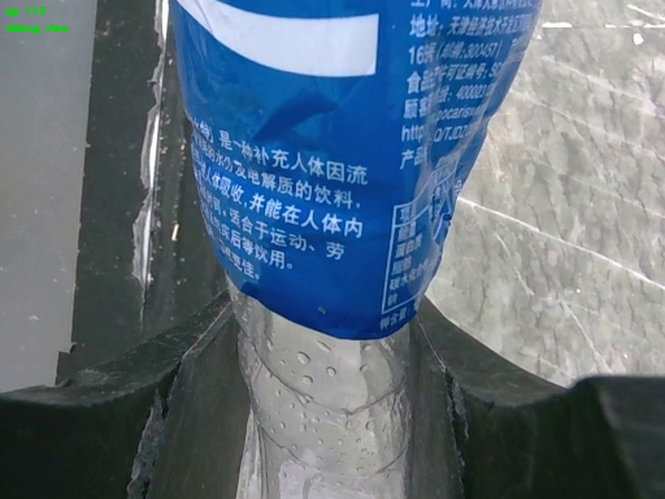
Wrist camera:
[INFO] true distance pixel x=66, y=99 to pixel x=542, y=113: 13.1 inches
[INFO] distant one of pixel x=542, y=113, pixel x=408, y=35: pixel x=542, y=113
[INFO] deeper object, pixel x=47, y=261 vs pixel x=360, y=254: pixel x=47, y=261
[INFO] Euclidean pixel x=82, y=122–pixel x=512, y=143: 11.8 inches
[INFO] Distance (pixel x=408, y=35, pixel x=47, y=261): 14.9 inches
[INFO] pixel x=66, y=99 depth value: 14.4 inches
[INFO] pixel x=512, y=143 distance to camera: 12.8 inches
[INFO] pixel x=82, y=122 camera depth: 14.3 inches
